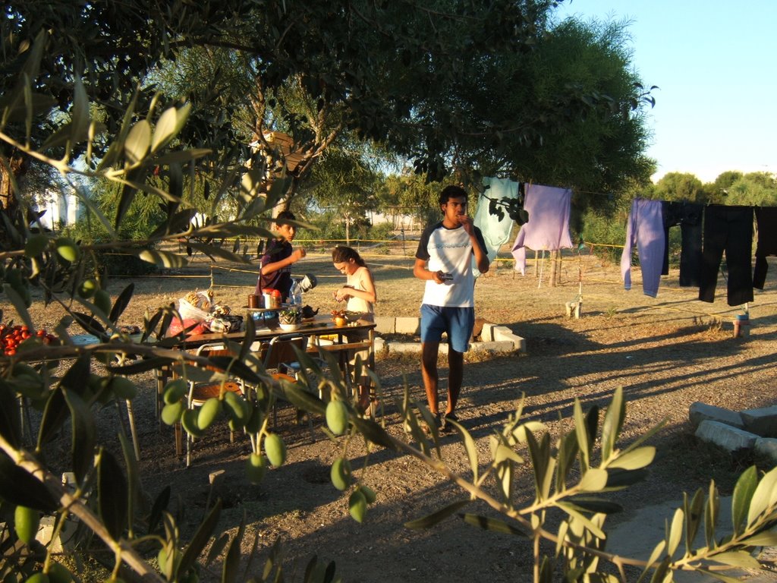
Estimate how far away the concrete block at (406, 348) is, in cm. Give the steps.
Edge pixels: (387, 347), (420, 349)
Physical size ≈ 39.4 cm
Size in the image = √((420 − 387)² + (349 − 347)²) = 33 px
Focal length ≈ 740 px
Distance from the camera = focal length × physical size / size in the image = 740 × 39.4 / 33 = 883.5 cm
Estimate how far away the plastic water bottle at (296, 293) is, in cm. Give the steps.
Edge pixels: (296, 278), (295, 305)
Physical size ≈ 22.7 cm
Size in the image = √((296 − 295)² + (305 − 278)²) = 27 px
Distance from the camera = focal length × physical size / size in the image = 740 × 22.7 / 27 = 622.1 cm
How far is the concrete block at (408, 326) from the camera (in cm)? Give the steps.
Edge pixels: (394, 325), (419, 325)
Physical size ≈ 33.6 cm
Size in the image = 419 − 394 = 25 px
Distance from the camera = focal length × physical size / size in the image = 740 × 33.6 / 25 = 994.6 cm
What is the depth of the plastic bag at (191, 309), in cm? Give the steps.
Edge pixels: (178, 302), (207, 319)
Physical size ≈ 25.5 cm
Size in the image = √((207 − 178)² + (319 − 302)²) = 34 px
Distance from the camera = focal length × physical size / size in the image = 740 × 25.5 / 34 = 555.0 cm
